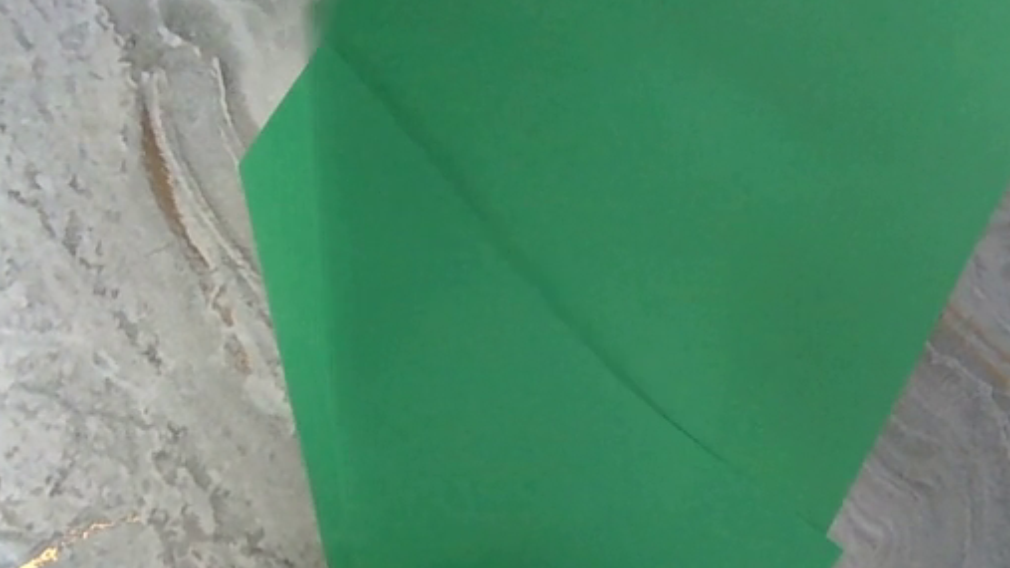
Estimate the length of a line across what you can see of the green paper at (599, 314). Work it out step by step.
Actual size ≈ 9.5 cm
Opposite edges: (256, 146), (867, 446)
Size in pixels = √((867 - 256)² + (446 - 146)²) = 681 px
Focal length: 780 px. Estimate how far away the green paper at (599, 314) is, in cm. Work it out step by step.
Depth = focal length · actual size / size in pixels = 780 · 9.5 / 681 = 10.9 cm
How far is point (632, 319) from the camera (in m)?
0.11
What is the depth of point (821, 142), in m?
0.11
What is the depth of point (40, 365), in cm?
10.1
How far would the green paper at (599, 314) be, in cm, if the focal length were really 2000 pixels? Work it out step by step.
Depth = focal length · actual size / size in pixels = 2000 · 9.5 / 681 = 27.9 cm
